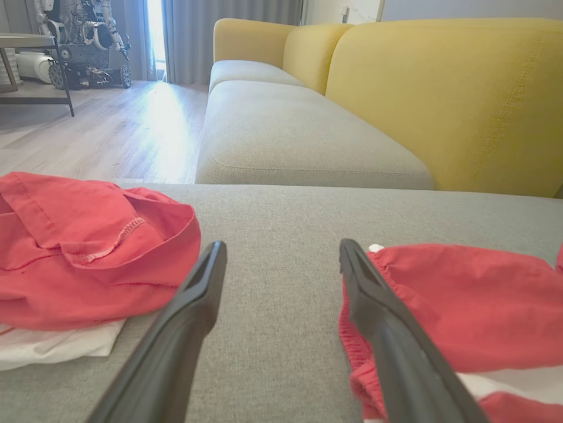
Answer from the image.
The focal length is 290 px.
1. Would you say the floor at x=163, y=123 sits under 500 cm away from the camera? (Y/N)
Y.
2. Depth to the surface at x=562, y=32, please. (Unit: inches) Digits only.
21.3
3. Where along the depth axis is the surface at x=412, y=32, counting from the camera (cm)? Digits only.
91.0
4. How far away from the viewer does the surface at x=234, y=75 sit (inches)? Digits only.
68.0
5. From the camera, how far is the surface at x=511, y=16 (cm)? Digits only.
87.2
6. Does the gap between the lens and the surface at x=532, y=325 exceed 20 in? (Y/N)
N.
